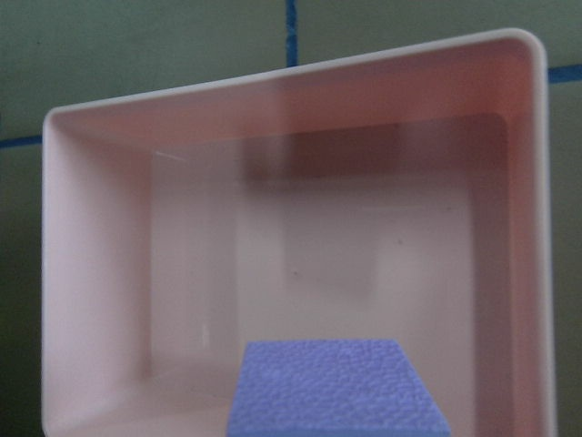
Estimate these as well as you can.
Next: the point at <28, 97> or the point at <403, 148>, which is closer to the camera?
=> Looks like the point at <403, 148>.
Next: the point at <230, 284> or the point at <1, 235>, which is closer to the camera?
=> Looks like the point at <230, 284>.
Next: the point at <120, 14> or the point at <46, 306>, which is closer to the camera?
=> Looks like the point at <46, 306>.
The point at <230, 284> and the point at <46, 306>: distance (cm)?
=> The distance is about 13.9 centimetres.
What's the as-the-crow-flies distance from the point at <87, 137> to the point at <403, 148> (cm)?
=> Around 25.0 centimetres, point to point.
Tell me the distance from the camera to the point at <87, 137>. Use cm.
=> Looks like 34.2 centimetres.
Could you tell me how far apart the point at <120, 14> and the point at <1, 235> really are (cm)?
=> Best guess: 29.8 centimetres.
